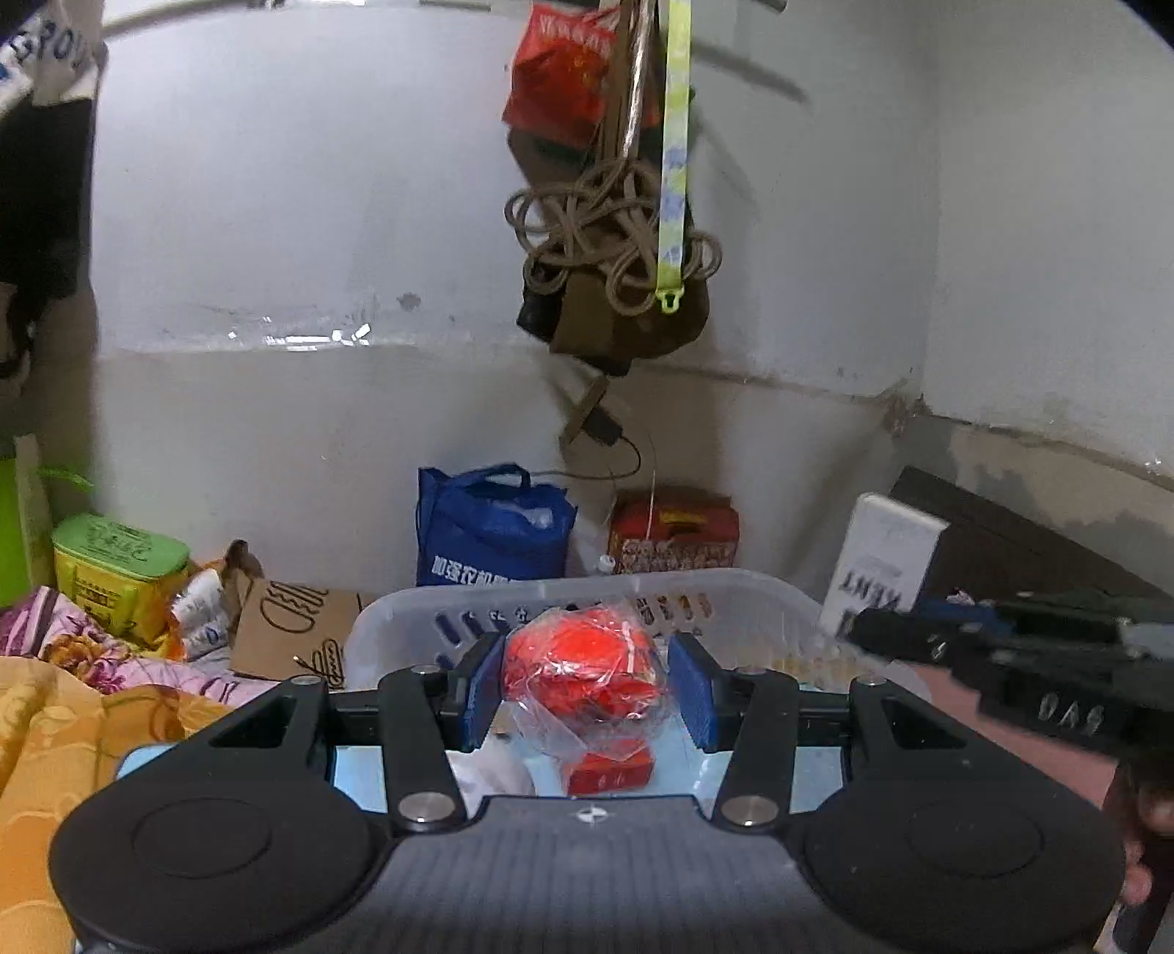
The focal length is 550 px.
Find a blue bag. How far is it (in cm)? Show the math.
Pixel: (492, 529)
Endpoints: (416, 526), (575, 521)
Size in pixels = √((575 − 416)² + (526 − 521)²) = 159 px
Real size ≈ 26.6 cm
Depth = focal length × real size / size in pixels = 550 × 26.6 / 159 = 92.0 cm
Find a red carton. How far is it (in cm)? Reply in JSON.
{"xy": [676, 529], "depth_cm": 105.4}
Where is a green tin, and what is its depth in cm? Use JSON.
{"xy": [118, 566], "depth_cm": 65.7}
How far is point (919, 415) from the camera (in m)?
1.180
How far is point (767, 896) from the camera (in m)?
0.044
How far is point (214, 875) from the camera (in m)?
0.039
